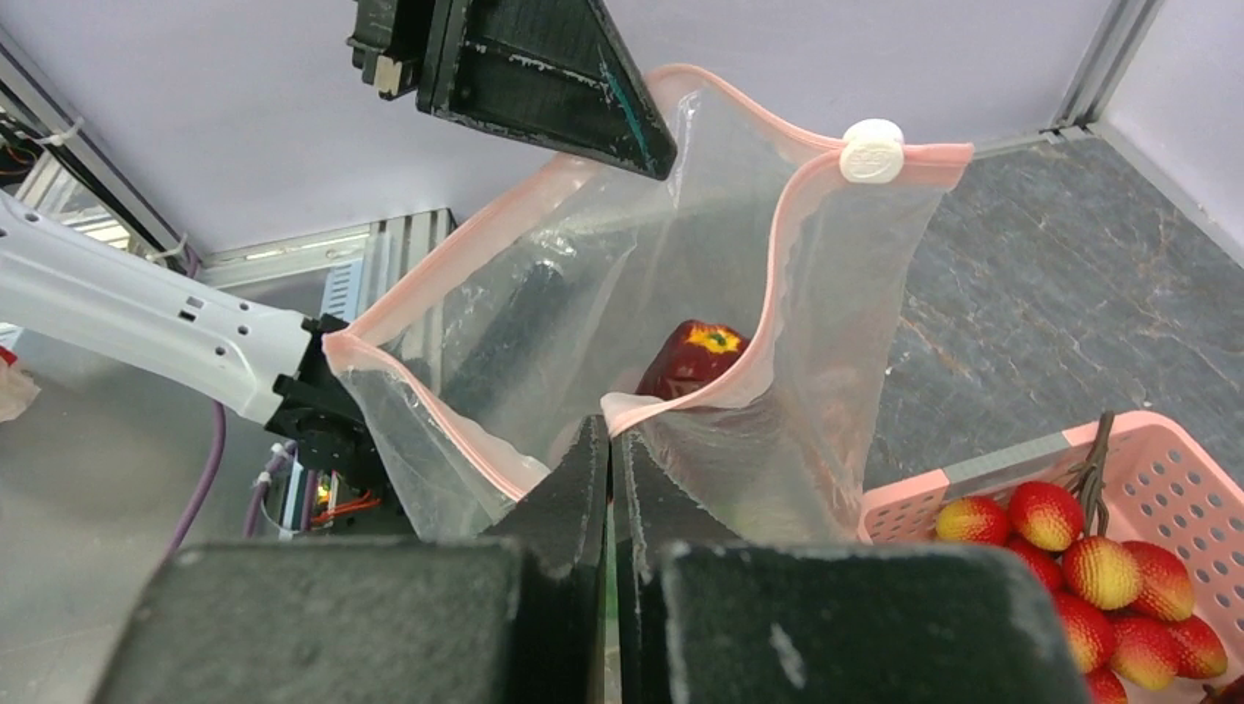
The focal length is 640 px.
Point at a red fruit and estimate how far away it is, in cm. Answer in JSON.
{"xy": [1048, 514], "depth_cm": 35.0}
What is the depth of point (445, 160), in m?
0.66
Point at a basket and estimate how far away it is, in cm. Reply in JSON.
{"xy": [1172, 497], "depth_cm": 38.9}
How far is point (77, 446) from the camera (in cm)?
57.4
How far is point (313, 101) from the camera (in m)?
0.59
